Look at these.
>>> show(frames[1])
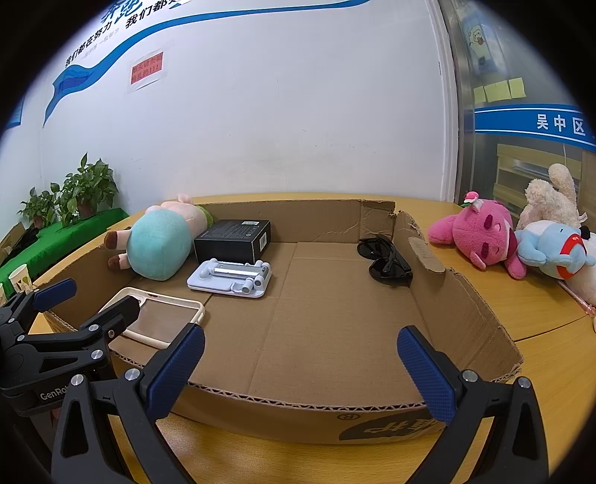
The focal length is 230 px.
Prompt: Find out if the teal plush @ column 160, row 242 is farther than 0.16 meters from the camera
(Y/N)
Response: Y

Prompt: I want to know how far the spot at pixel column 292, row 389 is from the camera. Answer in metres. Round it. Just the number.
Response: 0.16

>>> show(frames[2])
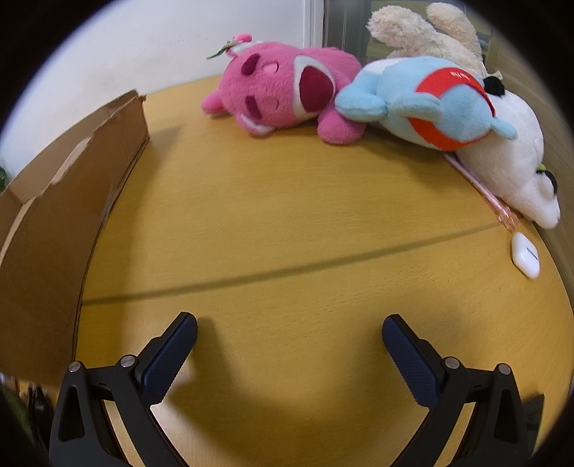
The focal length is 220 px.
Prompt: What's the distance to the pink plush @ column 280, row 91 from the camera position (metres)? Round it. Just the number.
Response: 0.17

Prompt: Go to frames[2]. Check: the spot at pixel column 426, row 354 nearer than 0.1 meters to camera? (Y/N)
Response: Y

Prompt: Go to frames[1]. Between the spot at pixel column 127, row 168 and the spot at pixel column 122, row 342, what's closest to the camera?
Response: spot at pixel column 122, row 342

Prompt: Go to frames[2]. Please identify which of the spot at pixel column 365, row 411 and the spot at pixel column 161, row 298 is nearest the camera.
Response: spot at pixel column 365, row 411

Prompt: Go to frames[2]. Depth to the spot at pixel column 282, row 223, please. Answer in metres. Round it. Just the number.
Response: 0.14

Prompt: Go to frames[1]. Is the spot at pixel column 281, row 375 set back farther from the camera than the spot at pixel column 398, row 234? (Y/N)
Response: N

